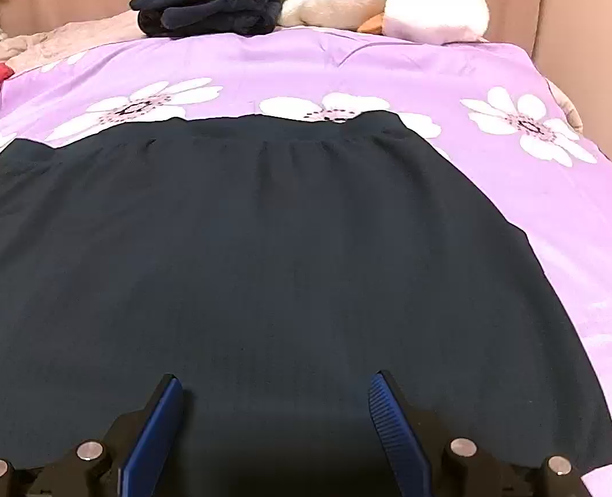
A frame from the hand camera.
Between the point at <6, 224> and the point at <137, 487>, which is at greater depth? the point at <6, 224>
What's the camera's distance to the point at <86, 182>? about 23.9cm
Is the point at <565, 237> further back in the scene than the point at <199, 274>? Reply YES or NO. YES
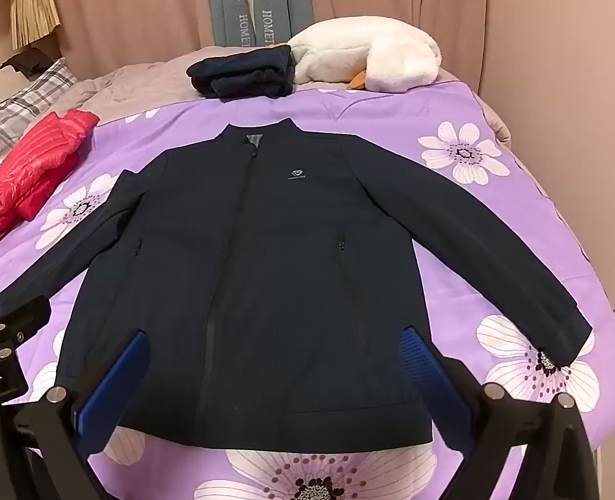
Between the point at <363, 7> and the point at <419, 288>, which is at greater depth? the point at <363, 7>
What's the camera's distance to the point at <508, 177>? about 55.7cm
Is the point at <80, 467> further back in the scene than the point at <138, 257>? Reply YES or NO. NO
